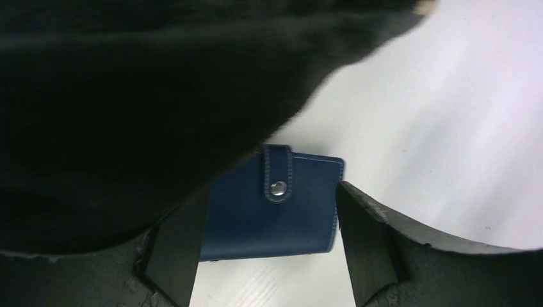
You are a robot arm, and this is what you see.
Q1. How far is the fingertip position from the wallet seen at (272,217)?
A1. 4.7 cm

